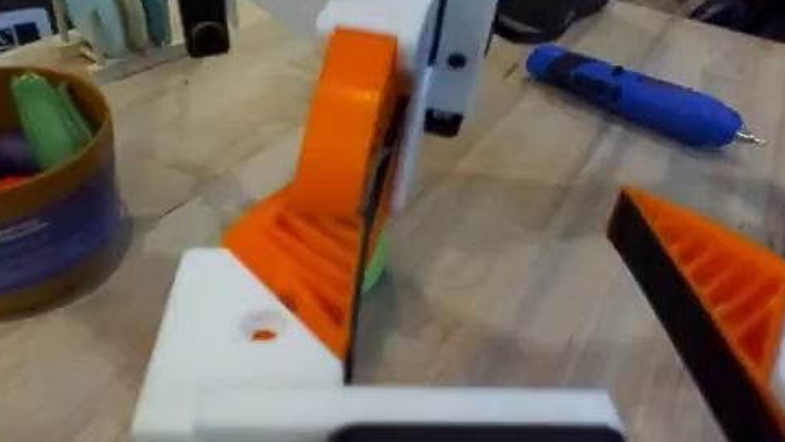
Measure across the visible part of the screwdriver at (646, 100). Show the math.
True size ≈ 4.4 cm
Opposite edges: (637, 123), (655, 79)
Apparent size = √((655 − 637)² + (123 − 79)²) = 48 px
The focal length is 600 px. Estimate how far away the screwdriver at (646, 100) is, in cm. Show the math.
Distance from the camera = focal length × true size ÷ apparent size = 600 × 4.4 ÷ 48 = 55.0 cm
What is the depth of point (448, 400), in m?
0.086
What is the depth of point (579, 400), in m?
0.086
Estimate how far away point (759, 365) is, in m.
0.106
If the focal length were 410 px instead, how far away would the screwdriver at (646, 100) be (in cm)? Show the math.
Distance from the camera = focal length × true size ÷ apparent size = 410 × 4.4 ÷ 48 = 37.6 cm
